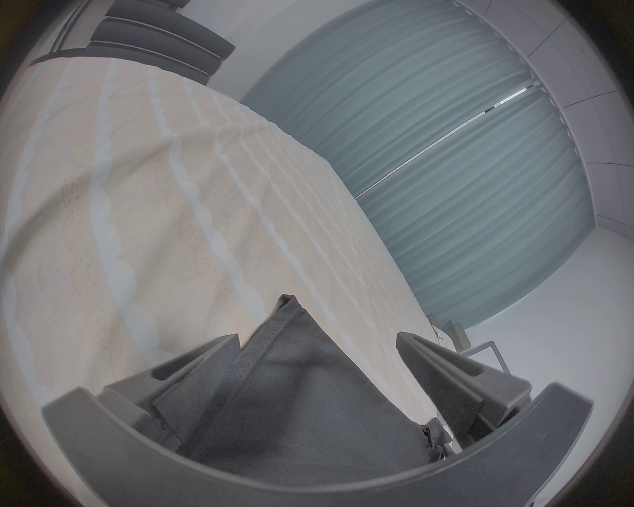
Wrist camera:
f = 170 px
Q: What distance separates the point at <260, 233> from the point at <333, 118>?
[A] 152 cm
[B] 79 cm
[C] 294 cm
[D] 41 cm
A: A
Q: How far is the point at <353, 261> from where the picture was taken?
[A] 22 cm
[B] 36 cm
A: B
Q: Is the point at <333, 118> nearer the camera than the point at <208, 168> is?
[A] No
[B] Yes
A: A
